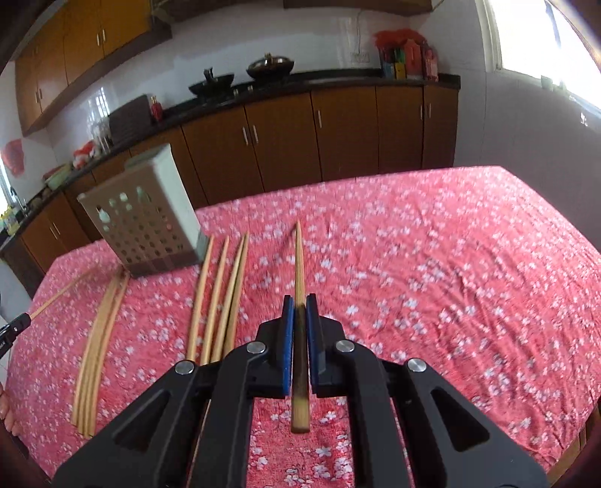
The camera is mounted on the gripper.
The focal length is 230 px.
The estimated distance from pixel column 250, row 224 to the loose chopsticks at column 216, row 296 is 12.6 centimetres.
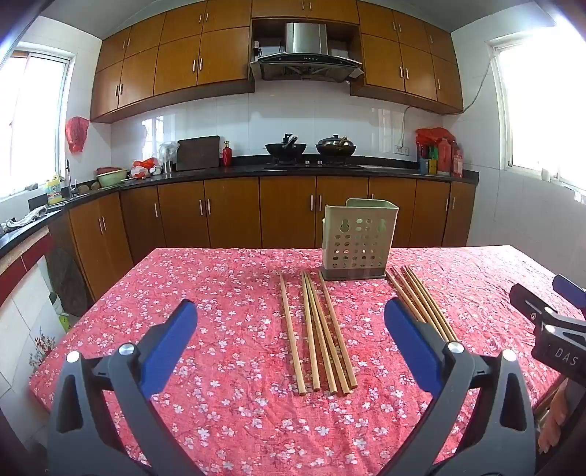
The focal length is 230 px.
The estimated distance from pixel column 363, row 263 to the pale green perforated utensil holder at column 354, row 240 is 5.4 centimetres.
